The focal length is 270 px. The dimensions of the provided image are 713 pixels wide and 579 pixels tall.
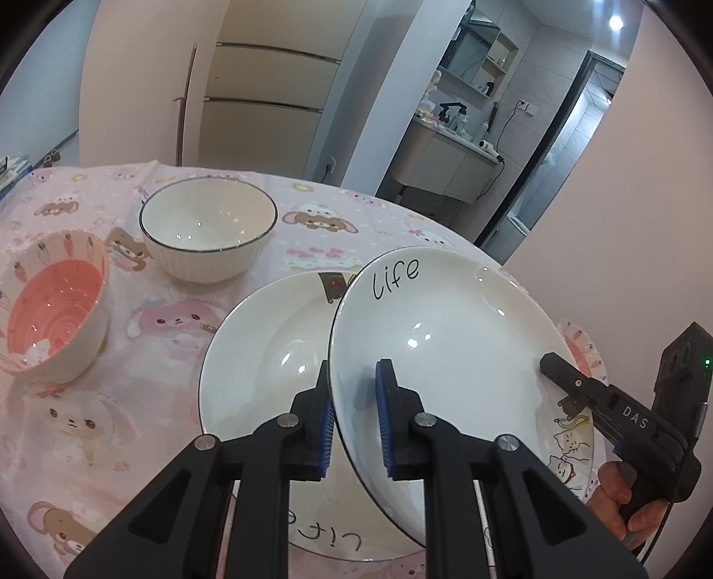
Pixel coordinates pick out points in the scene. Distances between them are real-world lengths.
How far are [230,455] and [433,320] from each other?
149 mm

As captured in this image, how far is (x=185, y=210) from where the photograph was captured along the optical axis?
0.206 meters

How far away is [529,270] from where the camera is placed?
1.831 feet

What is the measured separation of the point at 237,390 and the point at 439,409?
0.384ft

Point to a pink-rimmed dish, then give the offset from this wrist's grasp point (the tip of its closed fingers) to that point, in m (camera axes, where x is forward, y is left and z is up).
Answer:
(584, 352), offset (0.165, -0.342, -0.047)

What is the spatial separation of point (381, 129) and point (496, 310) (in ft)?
4.319

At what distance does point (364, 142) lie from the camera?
1236 millimetres

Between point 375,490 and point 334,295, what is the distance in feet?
0.505

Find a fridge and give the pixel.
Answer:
(268, 103)

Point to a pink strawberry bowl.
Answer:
(54, 307)

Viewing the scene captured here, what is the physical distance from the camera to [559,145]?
203.1cm

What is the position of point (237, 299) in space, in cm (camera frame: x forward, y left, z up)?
(21.2, 9.7, -0.2)

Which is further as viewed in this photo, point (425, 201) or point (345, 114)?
point (425, 201)

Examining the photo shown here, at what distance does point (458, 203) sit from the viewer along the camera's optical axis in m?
2.120

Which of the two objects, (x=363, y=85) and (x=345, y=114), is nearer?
(x=363, y=85)

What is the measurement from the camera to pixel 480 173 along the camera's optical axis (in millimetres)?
1614

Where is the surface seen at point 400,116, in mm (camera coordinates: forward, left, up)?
(1163, -234, 918)

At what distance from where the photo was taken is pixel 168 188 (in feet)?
0.619

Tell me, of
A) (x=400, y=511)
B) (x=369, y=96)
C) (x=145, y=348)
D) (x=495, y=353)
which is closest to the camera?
(x=400, y=511)

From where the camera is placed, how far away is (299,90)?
86.4 centimetres
